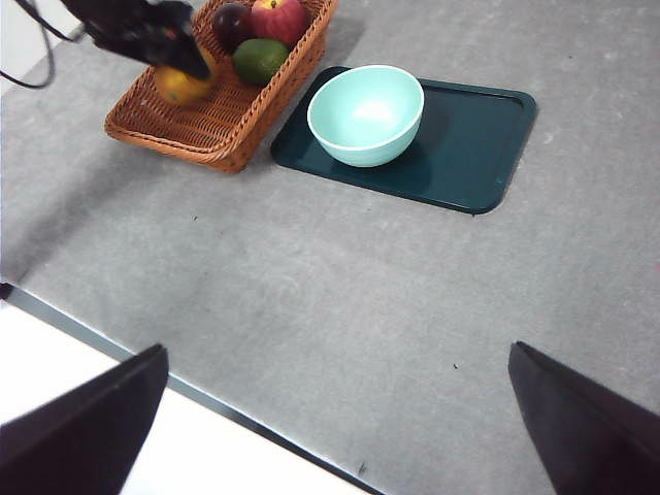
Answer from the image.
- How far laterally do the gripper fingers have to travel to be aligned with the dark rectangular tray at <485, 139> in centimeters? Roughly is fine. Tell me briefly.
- Just about 15 cm to the right.
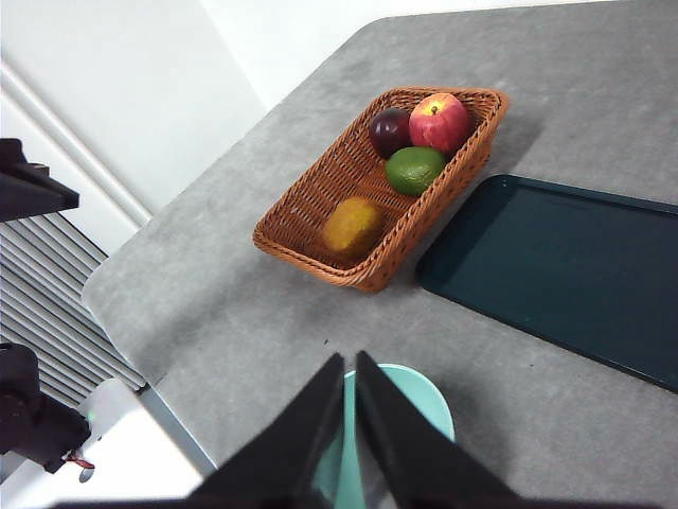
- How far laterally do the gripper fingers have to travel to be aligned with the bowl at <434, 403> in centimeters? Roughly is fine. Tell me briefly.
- Just about 6 cm to the right.
